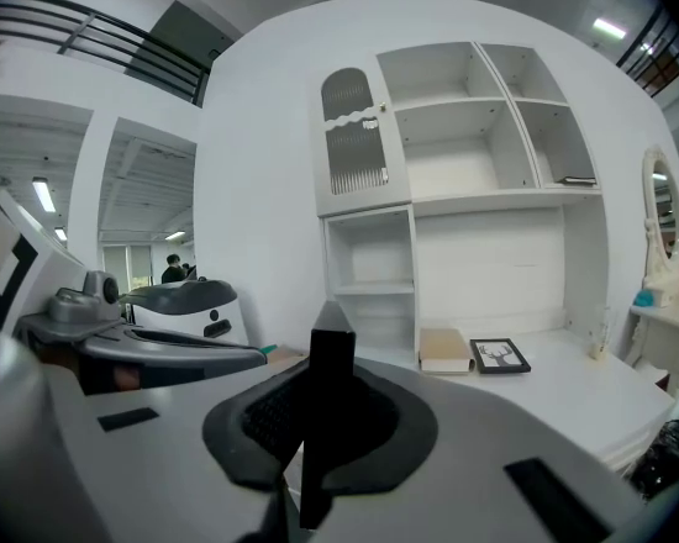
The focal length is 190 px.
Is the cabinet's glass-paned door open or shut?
Shut
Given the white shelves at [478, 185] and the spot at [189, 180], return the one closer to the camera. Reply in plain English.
the white shelves at [478, 185]
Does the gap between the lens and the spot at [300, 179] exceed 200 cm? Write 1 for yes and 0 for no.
0
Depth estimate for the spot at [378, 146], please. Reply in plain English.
Approximately 50.4 cm.
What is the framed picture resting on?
A white desk
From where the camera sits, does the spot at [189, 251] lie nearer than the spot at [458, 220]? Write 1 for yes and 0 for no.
0
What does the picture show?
A wide-angle view past a grey and black gripper shows a white desk with a mostly empty shelving unit, a brown box-like object and a framed deer picture, with robot-like equipment on the left.
